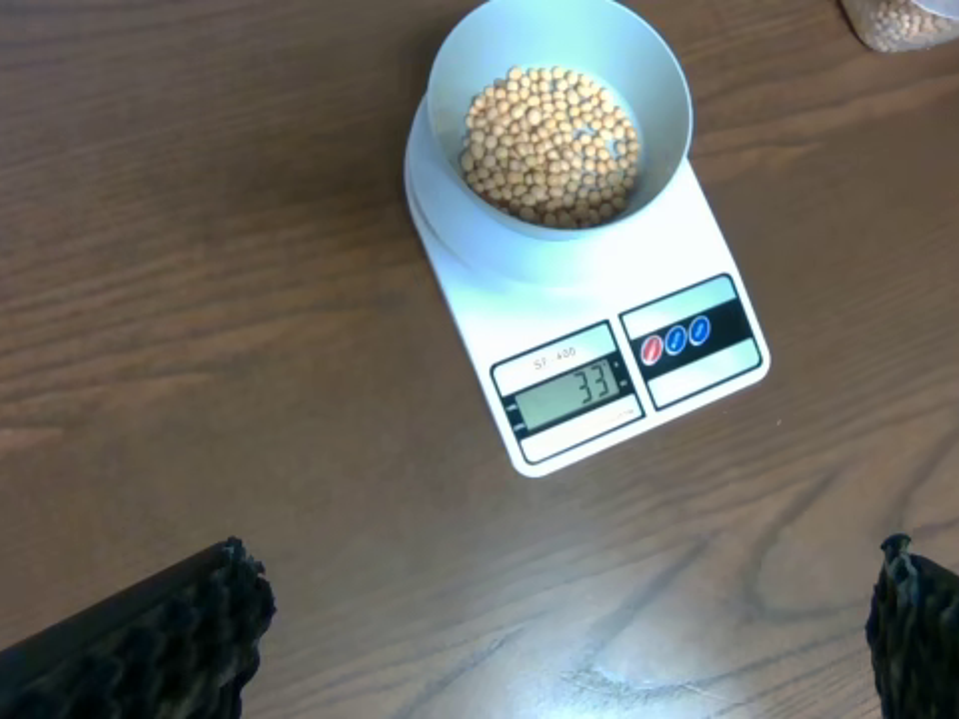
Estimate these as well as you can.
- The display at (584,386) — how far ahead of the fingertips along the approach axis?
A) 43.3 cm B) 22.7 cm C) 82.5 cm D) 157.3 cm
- B)
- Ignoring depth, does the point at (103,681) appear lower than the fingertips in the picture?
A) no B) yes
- B)
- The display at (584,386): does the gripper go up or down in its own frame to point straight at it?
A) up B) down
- B)
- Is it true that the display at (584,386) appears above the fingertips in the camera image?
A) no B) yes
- B)
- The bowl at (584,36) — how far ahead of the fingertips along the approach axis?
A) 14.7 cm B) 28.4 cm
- B)
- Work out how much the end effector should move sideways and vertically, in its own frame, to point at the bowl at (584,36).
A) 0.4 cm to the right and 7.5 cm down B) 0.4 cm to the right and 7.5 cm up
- B)
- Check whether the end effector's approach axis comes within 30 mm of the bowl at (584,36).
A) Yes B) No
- B)
